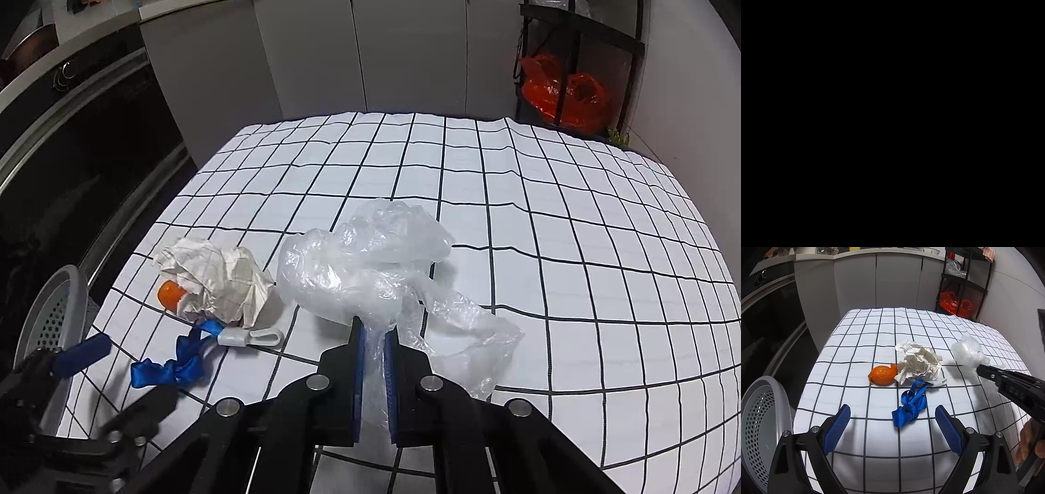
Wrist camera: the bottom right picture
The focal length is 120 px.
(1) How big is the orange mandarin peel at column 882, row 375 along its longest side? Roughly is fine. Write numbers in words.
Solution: four centimetres
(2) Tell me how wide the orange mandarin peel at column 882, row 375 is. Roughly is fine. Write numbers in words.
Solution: three centimetres
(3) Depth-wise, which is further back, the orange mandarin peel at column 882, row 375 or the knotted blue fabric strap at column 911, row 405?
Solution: the orange mandarin peel
